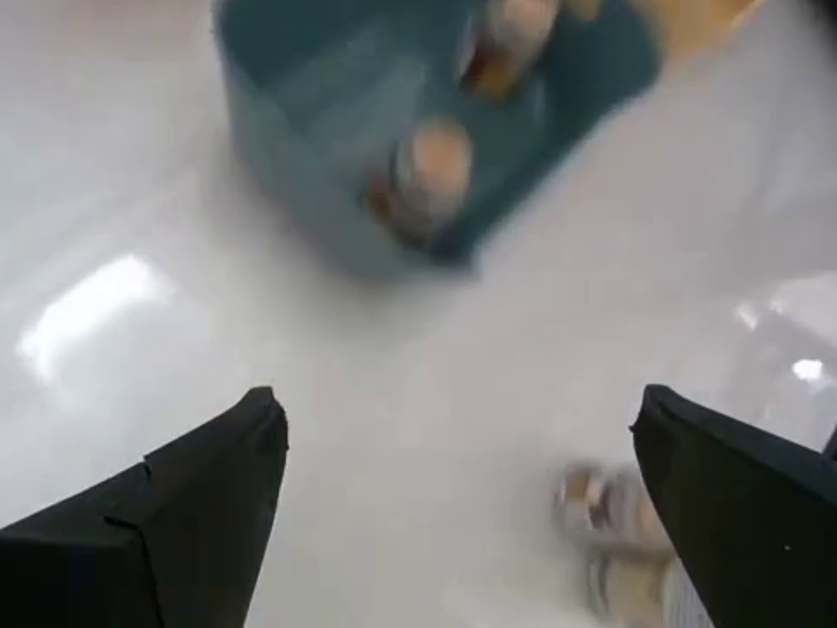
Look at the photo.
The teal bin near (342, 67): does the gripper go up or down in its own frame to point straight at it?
up
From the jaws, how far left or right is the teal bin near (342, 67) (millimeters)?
46 millimeters left
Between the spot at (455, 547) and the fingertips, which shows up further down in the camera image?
the spot at (455, 547)
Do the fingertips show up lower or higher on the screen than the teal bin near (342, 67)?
lower
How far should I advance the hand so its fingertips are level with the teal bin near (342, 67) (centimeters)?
23.0 centimeters
